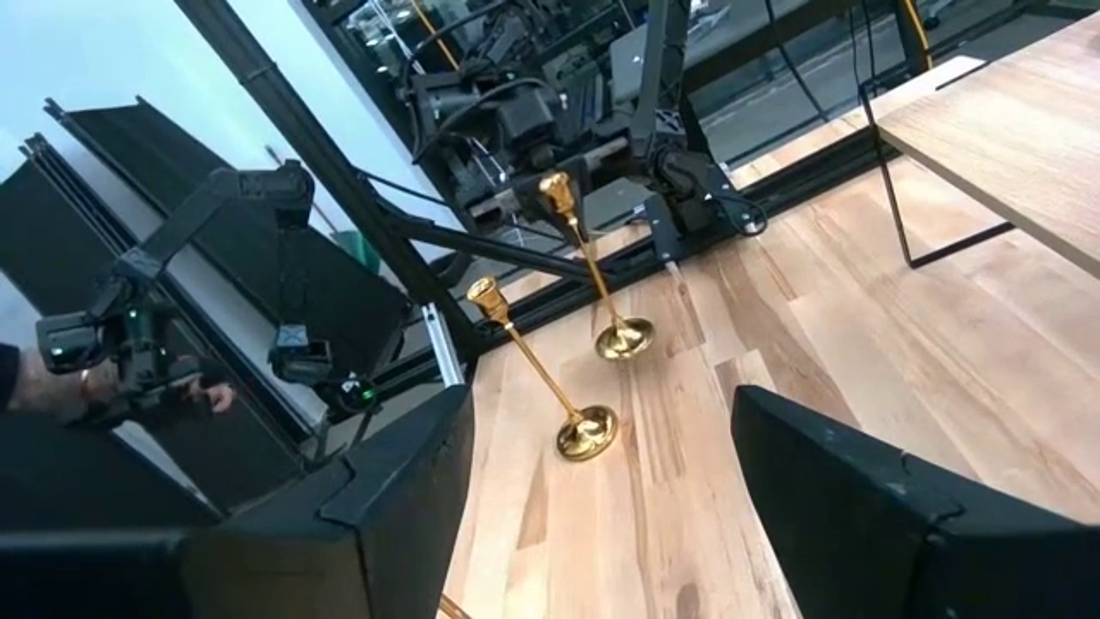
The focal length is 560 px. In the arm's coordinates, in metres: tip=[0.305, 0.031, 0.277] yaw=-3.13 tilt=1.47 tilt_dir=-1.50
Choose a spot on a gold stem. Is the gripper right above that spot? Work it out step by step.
Gold stem: pixel (509, 327)
Where the gripper would land: below the picture
Error right in the picture ≈ -0.137 m
Error up in the picture ≈ 0.339 m
Picture right, in the arm's axes = (cos(yaw), sin(yaw)) = (cos(-3.13), sin(-3.13)) = (-1.000, -0.012)
Picture up, in the arm's axes = (-sin(yaw), cos(yaw)) = (0.012, -1.000)
Move = error right × picture right + error up × picture up = -0.137 × (-1.000, -0.012) + 0.339 × (0.012, -1.000) = (0.141, -0.337) m
New position = tip + move = (0.305, 0.031) + (0.141, -0.337) = (0.446, -0.306) m
Distance to move = √(0.141² + (-0.337)²) = 0.365 m
Lined up (within 0.02 m)? 0.365 ≥ 0.02, so no
